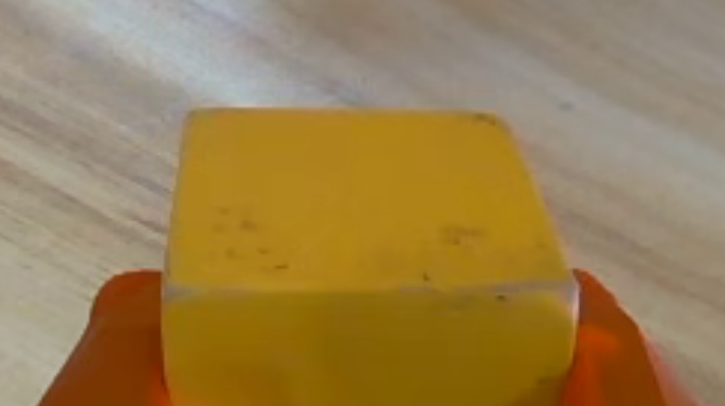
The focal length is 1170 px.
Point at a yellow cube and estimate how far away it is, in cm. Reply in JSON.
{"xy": [368, 273], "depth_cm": 11.5}
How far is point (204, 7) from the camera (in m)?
0.201
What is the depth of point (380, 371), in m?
0.118
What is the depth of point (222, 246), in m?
0.118
